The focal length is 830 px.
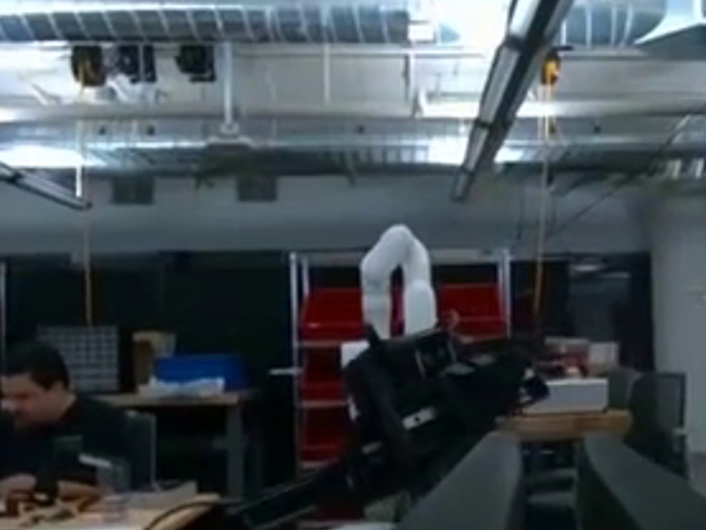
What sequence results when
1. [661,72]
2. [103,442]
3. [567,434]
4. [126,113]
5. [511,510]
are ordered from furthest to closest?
[126,113], [661,72], [103,442], [567,434], [511,510]

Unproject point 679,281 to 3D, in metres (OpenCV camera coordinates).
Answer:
(2.052, 0.097, 4.976)

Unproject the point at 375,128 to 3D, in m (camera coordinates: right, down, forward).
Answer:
(0.153, -0.805, 5.055)

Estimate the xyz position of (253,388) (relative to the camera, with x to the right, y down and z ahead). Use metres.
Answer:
(-0.521, 0.672, 4.548)

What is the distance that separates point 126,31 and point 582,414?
9.425 ft

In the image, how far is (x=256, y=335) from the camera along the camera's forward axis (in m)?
4.805

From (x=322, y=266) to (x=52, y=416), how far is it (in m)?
2.189

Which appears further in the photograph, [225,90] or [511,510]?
[225,90]

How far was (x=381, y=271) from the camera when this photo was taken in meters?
2.666

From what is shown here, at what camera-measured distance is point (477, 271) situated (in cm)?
474.2

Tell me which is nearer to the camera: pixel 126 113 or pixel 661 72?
pixel 661 72

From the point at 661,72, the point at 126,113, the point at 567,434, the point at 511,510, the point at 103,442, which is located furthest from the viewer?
the point at 126,113

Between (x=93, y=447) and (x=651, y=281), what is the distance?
138.27 inches

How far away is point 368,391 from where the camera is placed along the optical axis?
787mm

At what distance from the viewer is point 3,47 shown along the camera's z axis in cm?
464.6

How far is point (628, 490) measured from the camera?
0.081 meters

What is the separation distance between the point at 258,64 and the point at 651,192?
2519 millimetres

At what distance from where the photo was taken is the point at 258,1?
13.232ft

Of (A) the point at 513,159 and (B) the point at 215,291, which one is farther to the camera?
(A) the point at 513,159

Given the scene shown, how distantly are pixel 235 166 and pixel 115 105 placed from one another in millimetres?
760

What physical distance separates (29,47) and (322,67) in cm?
148.3

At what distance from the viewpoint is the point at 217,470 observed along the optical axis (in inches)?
168.34

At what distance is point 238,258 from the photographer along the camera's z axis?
194.91 inches
